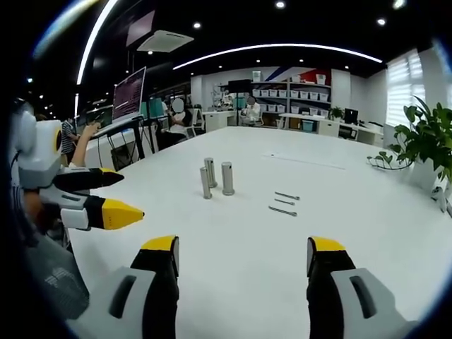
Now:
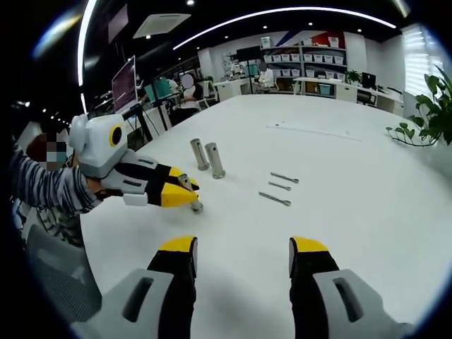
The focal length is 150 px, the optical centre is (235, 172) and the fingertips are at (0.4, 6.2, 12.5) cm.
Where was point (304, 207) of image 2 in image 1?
[308, 217]
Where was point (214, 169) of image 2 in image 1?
[225, 186]
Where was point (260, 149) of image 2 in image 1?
[262, 173]
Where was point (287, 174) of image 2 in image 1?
[289, 193]
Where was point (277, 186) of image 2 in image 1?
[282, 202]
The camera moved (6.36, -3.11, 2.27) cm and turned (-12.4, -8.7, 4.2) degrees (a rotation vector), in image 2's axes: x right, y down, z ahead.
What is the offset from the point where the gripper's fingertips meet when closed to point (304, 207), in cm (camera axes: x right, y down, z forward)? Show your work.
Match in image 1: (308, 217)
Lens distortion: too large to triangulate
Depth ≈ 19.0 cm
Right of the camera ≈ 9.6 cm
Down from the camera ≈ 4.9 cm
From the fingertips = (right, down, depth) - fingertips = (9.6, 4.9, 19.0) - (0.4, 6.2, 12.5) = (9.2, -1.3, 6.5) cm
Would closing now pinch that exact spot? no
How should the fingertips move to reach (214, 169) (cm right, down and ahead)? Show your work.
Match in image 1: (225, 186)
Lens distortion: small
With the camera's turn undone = (225, 186) rotated by (12.4, 8.7, -4.2) degrees = (248, 153)
Shift in x = 248 - 214 = 34 px
Pixels from centre = 248 - 235 = 13 px
Depth = (focal length · move right - pixels from centre · move ahead) / shift = (150 · 6.36 - 13 · 2.27) / 34 = (954 - 29.51) / 34 = 924.49 / 34 = 27.2 cm
Right of the camera = (x - centre x) · depth / focal length = (214 - 235) · 27.2 / 150 = -3.8 cm
Down from the camera = (y - centre y) · depth / focal length = (169 - 172) · 27.2 / 150 = -0.5 cm
From the fingertips = (right, down, depth) - fingertips = (-3.8, -0.5, 27.2) - (0.4, 6.2, 12.5) = (-4.2, -6.7, 14.7) cm
Would closing now pinch that exact spot? no
